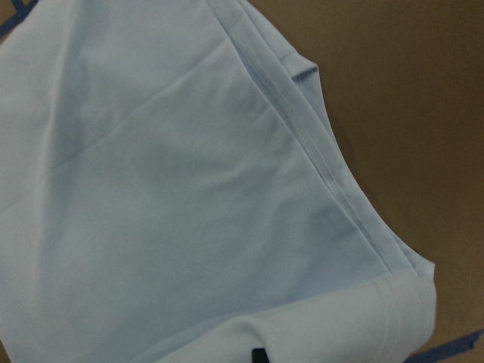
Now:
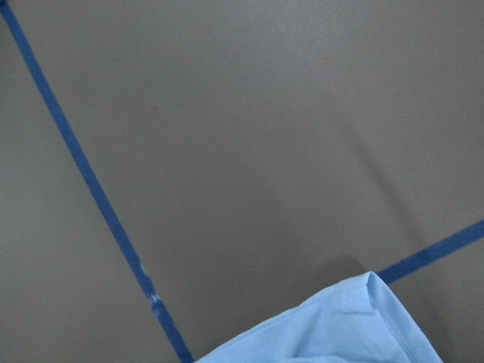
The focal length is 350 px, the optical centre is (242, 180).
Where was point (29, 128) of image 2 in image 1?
out of view
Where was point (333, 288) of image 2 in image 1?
out of view
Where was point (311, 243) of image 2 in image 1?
out of view
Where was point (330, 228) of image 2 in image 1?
out of view
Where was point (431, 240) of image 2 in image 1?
out of view
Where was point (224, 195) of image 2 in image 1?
out of view
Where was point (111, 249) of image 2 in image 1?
out of view
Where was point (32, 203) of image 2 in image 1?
out of view
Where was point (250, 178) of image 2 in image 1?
out of view
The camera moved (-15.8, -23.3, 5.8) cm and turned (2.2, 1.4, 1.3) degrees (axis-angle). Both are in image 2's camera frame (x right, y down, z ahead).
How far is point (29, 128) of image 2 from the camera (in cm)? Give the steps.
Match in image 1: out of view, so can't triangulate
Estimated depth: about 28.9 cm
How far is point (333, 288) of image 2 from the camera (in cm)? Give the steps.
Match in image 1: out of view, so can't triangulate
Estimated depth: about 22.9 cm
